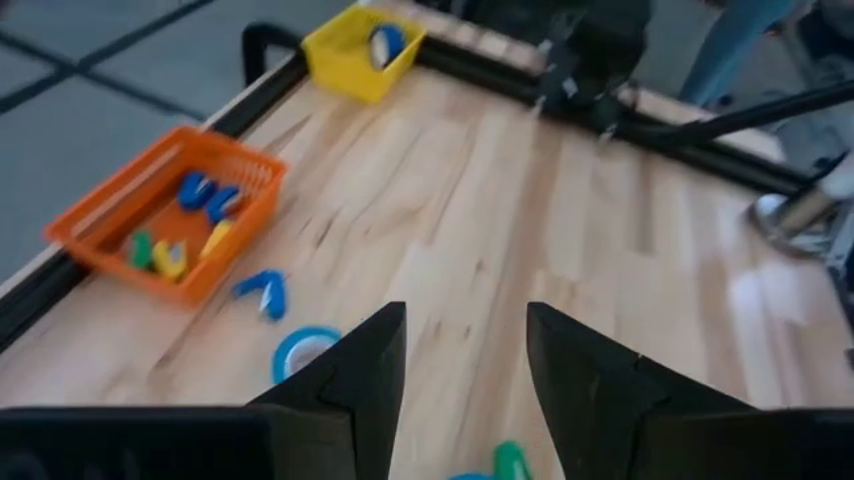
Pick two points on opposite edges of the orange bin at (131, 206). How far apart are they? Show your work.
Physical span ≈ 15.0 cm
Edge pixels: (117, 276), (226, 138)
Span in pixels = sqrt((226 - 117)^2 + (276 - 138)^2) = 176 px
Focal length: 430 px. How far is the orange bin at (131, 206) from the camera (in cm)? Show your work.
Distance from the camera = focal length * physical span / span in pixels = 430 * 15.0 / 176 = 36.6 cm
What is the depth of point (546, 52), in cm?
74.8
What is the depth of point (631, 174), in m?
0.592
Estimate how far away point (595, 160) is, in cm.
59.3
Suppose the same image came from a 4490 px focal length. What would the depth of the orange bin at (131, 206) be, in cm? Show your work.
Distance from the camera = focal length * physical span / span in pixels = 4490 * 15.0 / 176 = 382.7 cm
